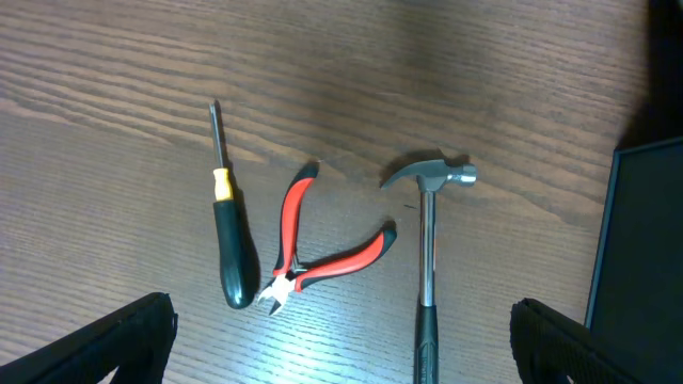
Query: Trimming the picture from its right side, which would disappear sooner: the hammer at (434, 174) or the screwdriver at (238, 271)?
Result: the hammer
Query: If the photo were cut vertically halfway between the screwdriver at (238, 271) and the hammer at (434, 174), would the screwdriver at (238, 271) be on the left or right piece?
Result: left
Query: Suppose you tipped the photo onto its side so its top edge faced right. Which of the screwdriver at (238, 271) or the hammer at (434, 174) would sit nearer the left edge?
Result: the screwdriver
